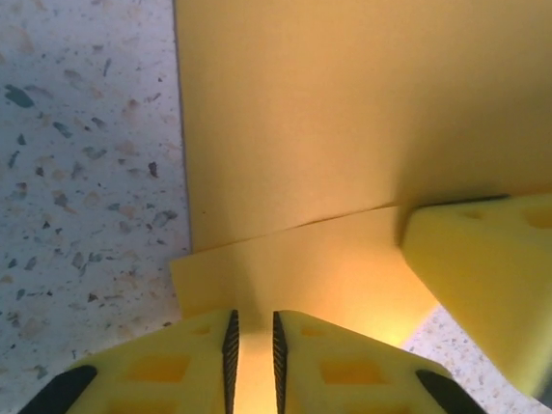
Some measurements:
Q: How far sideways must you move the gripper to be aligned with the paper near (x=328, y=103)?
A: Right 1.8cm
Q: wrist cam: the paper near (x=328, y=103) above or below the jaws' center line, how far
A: Up 4.9cm
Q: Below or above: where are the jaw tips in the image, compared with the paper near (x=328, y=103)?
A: Below
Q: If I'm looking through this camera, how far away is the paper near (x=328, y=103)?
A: 9.5cm
